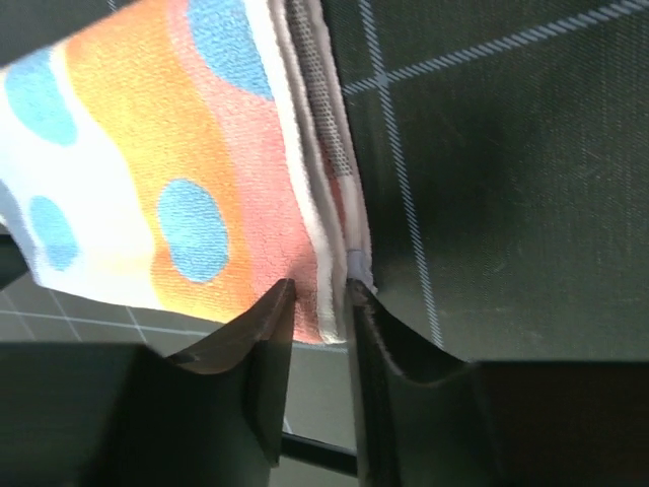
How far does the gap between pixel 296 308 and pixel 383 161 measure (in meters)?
0.06

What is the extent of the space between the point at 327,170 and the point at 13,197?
0.21 meters

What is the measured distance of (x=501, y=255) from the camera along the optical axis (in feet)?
0.42

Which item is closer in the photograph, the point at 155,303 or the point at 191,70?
the point at 191,70

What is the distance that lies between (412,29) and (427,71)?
0.01m

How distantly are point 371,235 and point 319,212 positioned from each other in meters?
0.03

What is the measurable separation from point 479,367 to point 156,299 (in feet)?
0.63

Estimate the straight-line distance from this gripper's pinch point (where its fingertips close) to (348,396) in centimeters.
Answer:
7.7

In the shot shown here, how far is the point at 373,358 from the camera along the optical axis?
3.41 inches

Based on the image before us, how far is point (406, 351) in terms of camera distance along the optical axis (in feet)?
0.28

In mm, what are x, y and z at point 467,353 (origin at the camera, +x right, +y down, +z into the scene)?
(54, 42, 151)

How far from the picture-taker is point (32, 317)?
1.222 ft

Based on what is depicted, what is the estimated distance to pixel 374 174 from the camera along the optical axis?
0.447ft

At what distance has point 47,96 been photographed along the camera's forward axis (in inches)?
6.83

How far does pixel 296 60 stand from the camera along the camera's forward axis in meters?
0.12

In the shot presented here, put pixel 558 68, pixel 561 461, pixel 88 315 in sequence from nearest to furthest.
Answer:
pixel 561 461 → pixel 558 68 → pixel 88 315

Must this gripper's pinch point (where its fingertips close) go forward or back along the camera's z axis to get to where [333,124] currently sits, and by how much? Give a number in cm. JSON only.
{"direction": "back", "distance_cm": 2.1}

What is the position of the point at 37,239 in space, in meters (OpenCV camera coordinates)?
(-0.180, -0.002, 0.244)

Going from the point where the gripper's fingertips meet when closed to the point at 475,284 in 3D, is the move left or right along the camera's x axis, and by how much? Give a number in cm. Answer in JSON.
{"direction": "right", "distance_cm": 5.4}

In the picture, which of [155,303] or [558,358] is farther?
[155,303]

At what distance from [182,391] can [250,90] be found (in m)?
0.11

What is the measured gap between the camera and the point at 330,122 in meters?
0.13

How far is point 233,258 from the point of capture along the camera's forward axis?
0.17m

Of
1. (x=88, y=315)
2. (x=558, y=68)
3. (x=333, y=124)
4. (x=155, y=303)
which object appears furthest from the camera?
(x=88, y=315)

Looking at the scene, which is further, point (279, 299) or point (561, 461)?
point (279, 299)

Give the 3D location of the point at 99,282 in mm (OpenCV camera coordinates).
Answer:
(-127, 22, 222)

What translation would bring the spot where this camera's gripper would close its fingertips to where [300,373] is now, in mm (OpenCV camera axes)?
(-11, 51, 59)
